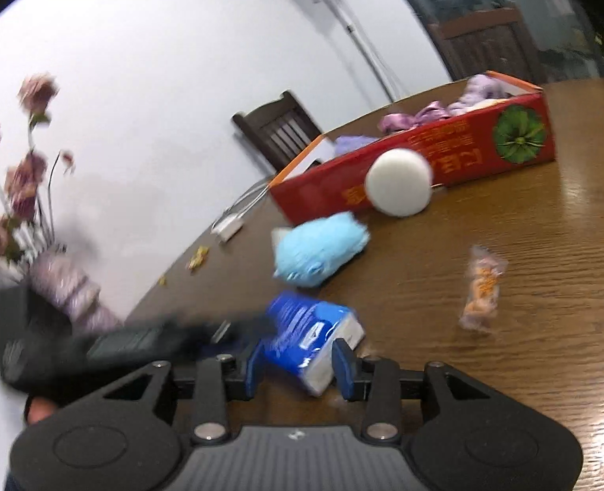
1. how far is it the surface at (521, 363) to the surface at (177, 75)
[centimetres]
105.2 centimetres.
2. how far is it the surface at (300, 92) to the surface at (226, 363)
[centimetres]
139.5 centimetres.
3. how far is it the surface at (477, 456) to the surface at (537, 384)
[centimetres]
8.7 centimetres.
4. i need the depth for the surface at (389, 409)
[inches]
2.4 inches.
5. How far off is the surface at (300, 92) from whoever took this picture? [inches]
49.4 inches.
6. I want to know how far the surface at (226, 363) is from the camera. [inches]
3.7 inches.
